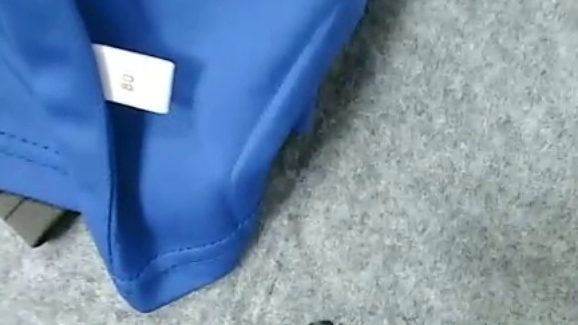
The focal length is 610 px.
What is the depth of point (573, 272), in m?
0.192
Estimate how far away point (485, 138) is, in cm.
18.8
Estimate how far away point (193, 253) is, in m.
0.184
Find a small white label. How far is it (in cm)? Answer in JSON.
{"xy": [135, 79], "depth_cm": 14.8}
